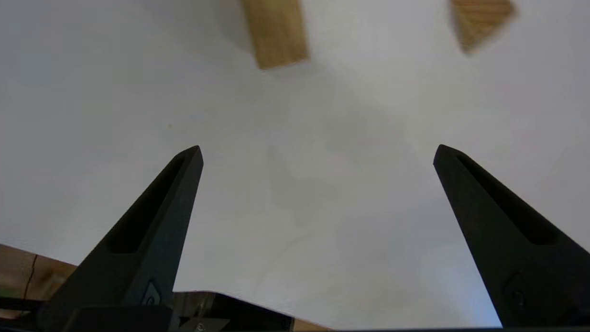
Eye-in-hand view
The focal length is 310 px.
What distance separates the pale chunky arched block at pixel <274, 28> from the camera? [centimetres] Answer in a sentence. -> Seen from the camera, the pale chunky arched block at pixel <274, 28> lies at a depth of 16.0 cm.
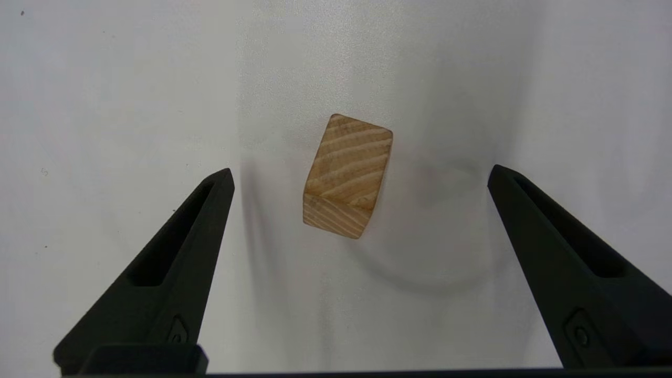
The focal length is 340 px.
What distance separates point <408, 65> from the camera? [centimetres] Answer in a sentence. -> Seen from the camera, point <408, 65> lies at a depth of 12.1 cm.
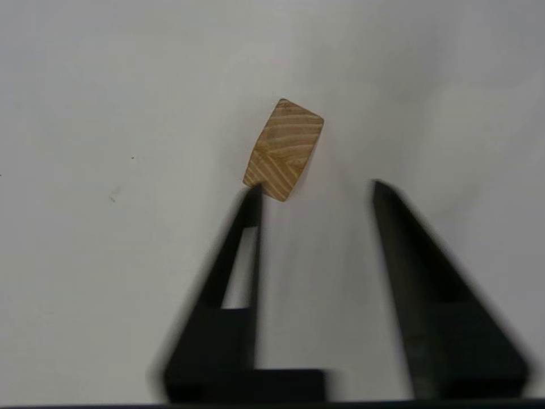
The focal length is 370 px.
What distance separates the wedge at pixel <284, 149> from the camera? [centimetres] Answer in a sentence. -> Seen from the camera, the wedge at pixel <284, 149> lies at a depth of 16.9 cm.
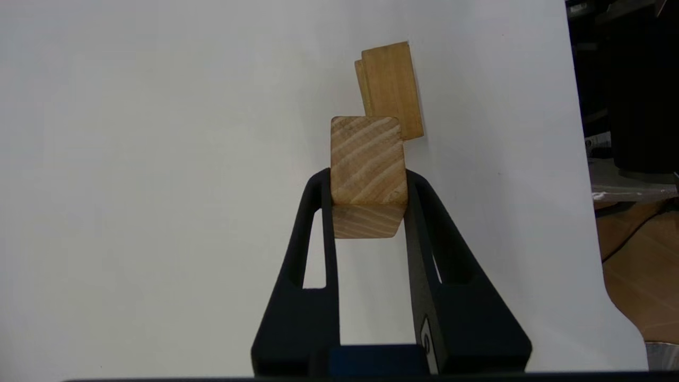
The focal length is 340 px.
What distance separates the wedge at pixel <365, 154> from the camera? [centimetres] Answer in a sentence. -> Seen from the camera, the wedge at pixel <365, 154> lies at a depth of 11.6 cm.
